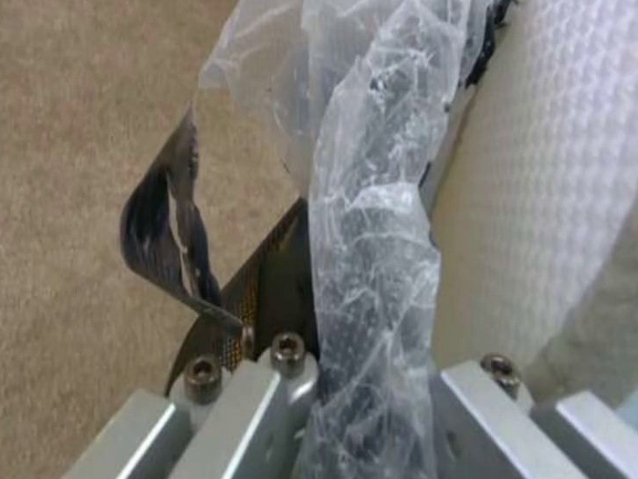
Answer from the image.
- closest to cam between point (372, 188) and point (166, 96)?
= point (372, 188)
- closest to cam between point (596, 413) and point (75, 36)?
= point (596, 413)
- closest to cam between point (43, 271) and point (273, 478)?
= point (273, 478)
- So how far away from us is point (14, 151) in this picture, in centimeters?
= 43.4
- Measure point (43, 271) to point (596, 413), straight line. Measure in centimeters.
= 45.9
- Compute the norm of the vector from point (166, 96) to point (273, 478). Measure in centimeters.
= 54.5
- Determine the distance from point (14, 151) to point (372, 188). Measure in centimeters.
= 47.7
